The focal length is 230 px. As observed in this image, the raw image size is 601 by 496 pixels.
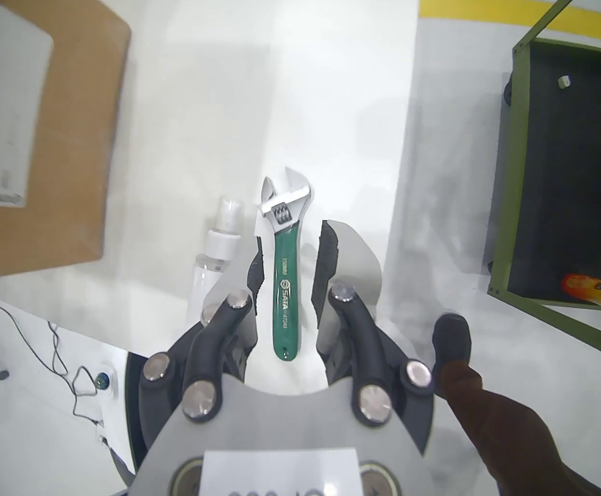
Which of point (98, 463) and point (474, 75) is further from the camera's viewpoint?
point (98, 463)

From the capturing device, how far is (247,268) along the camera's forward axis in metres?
0.10

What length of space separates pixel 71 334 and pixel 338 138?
1478mm

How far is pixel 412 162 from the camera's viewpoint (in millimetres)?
724

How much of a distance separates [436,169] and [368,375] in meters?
0.81

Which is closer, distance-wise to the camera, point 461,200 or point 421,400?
point 421,400

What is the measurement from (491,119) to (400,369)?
2.978 ft

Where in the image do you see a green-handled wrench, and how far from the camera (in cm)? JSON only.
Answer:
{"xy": [286, 281], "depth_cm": 18.5}

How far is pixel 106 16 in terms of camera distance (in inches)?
6.28

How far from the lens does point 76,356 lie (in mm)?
1024

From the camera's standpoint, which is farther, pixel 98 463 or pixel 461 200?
pixel 98 463

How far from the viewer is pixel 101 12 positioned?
155 millimetres

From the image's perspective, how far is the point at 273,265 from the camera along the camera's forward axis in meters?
0.19

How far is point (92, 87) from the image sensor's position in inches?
6.64

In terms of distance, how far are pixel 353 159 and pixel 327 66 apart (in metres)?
0.07

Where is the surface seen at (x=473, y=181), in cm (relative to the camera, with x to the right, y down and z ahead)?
(52.3, -20.1, 69.4)

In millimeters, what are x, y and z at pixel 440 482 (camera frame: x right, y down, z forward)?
(495, 825, 767)

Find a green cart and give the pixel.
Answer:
(562, 189)

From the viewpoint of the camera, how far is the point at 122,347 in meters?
0.23

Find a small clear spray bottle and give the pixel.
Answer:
[219, 242]
